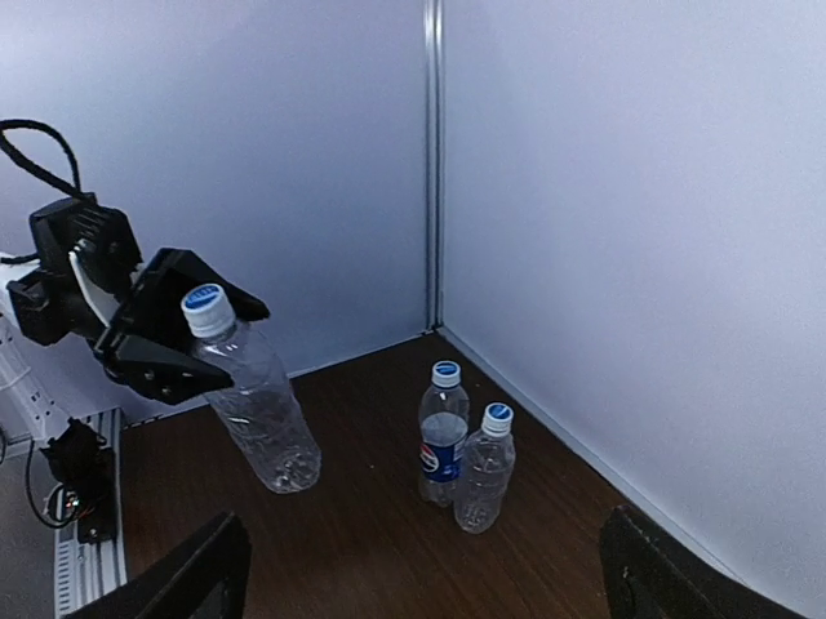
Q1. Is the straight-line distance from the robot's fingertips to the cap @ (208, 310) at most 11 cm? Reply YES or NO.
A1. NO

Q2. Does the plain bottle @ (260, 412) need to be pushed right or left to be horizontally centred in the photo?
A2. right

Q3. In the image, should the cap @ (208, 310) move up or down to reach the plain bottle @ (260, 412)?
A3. down

